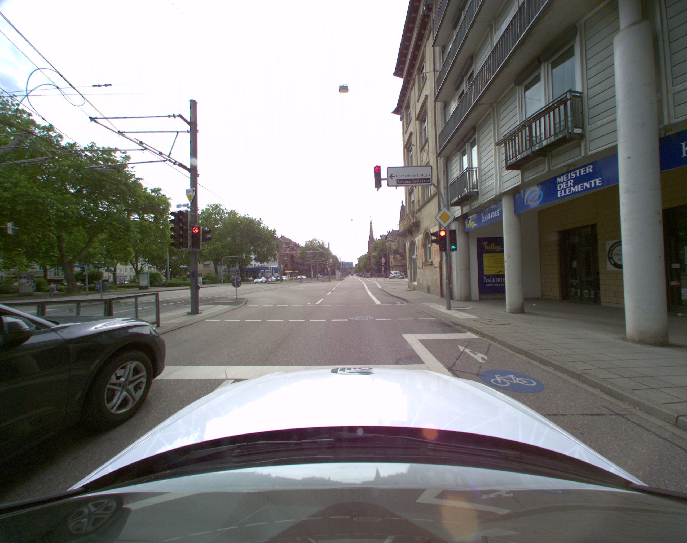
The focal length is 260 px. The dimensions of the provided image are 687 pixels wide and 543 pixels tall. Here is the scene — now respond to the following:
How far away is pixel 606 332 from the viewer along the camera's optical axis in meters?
5.46

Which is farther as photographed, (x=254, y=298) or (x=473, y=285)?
(x=254, y=298)

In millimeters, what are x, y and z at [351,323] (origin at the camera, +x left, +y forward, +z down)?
(-96, 7671, 1563)

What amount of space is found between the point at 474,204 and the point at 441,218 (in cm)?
156

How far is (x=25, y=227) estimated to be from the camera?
86.7 ft

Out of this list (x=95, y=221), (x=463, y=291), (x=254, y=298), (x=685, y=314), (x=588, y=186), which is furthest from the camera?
(x=95, y=221)

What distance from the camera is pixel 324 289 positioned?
24.3 metres

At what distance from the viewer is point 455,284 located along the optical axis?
486 inches

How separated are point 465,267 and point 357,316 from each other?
641 cm

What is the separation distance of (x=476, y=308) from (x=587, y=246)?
518 cm

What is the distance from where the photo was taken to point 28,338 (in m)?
1.90

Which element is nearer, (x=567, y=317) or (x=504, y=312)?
(x=567, y=317)

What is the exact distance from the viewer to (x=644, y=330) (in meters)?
4.62

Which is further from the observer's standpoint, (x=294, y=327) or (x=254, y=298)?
(x=254, y=298)

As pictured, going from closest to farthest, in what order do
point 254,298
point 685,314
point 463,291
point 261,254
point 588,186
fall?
point 588,186
point 685,314
point 463,291
point 254,298
point 261,254

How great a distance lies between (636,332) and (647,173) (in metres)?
2.84

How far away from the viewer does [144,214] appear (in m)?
37.0

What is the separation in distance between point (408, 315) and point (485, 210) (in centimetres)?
518

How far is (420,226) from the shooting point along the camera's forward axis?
17346 millimetres

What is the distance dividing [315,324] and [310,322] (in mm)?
205

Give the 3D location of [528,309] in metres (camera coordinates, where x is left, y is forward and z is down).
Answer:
(-6.18, 8.81, 1.35)

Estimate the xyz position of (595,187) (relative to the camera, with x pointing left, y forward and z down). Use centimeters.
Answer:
(-562, 584, -185)

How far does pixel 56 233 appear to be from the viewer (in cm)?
3004
